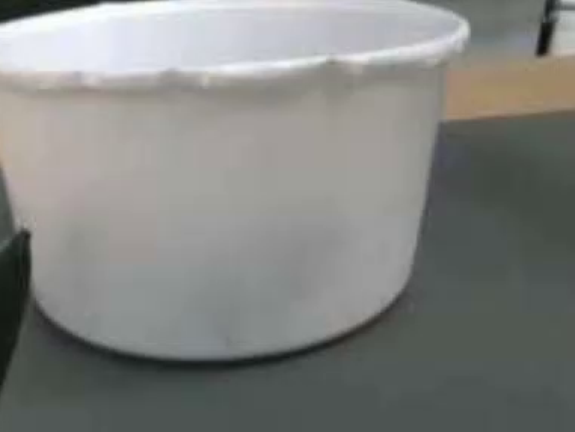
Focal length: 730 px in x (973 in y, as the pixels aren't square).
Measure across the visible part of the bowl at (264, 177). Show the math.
Actual size ≈ 17.8 cm
Edges: (4, 185), (431, 172)
Apparent size = sqrt((431 - 4)^2 + (185 - 172)^2) = 427 px
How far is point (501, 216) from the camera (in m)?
0.428
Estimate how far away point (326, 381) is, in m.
0.283
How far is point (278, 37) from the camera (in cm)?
44.2
